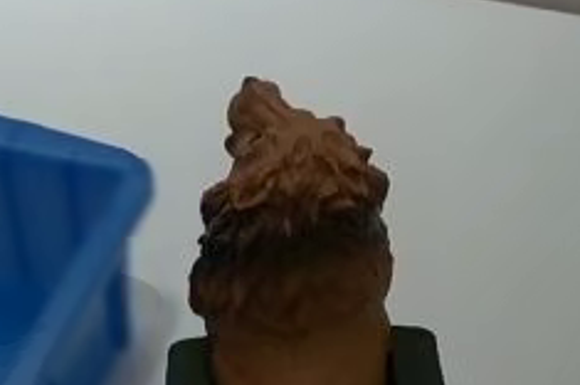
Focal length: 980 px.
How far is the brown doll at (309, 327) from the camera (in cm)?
16.7
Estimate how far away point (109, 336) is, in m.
0.329
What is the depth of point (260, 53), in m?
0.479
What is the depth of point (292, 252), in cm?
15.8
